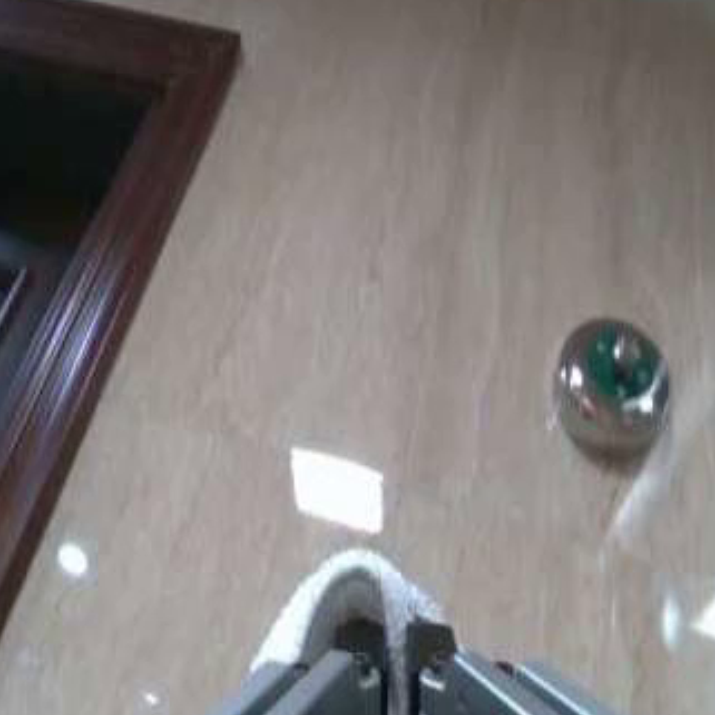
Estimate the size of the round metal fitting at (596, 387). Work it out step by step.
True span ~ 8.6 cm
Opposite edges: (555, 387), (669, 387)
Span in pixels = 669 - 555 = 114 px
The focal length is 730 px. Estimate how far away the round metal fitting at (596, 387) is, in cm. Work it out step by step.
Distance = focal length * true span / span in pixels = 730 * 8.6 / 114 = 55.1 cm
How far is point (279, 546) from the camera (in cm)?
52.4
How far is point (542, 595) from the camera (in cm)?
50.9
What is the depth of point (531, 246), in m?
0.667
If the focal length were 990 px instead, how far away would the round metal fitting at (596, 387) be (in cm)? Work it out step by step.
Distance = focal length * true span / span in pixels = 990 * 8.6 / 114 = 74.7 cm
